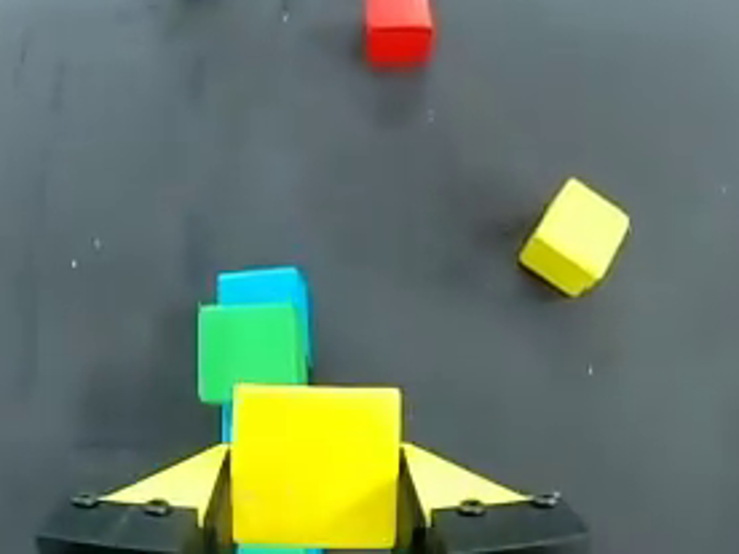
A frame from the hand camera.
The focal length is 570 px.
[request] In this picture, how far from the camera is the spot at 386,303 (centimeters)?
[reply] Approximately 23.2 cm.
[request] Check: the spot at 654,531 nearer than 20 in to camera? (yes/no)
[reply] Yes.
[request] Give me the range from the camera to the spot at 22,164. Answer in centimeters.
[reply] Estimated at 25.1 cm.
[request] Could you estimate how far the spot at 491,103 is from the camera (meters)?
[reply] Roughly 0.257 m from the viewpoint.
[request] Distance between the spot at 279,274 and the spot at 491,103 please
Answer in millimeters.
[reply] Roughly 134 mm.
